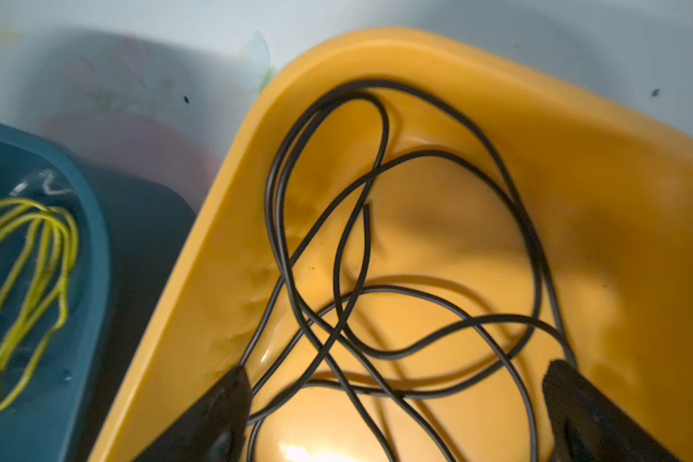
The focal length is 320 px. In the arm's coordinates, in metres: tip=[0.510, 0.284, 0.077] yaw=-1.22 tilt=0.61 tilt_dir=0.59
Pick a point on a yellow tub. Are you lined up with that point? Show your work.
Yellow tub: at (620, 121)
Spot straight below the gripper: (411, 325)
Offset right in the image ≈ 0.065 m
Offset up in the image ≈ 0.069 m
Image right, in the arm's axes = (cos(yaw), sin(yaw)) = (cos(-1.22), sin(-1.22)) = (0.344, -0.939)
Image up, in the arm's axes = (-sin(yaw), cos(yaw)) = (0.939, 0.344)
Move = offset right · image right + offset up · image up = 0.065 · (0.344, -0.939) + 0.069 · (0.939, 0.344) = (0.087, -0.037) m
Target = tip + move = (0.510, 0.284) + (0.087, -0.037) = (0.597, 0.247) m
Distance to move = √(0.087² + (-0.037)²) = 0.095 m
Lined up (within 0.02 m)? 0.095 ≥ 0.02, so no
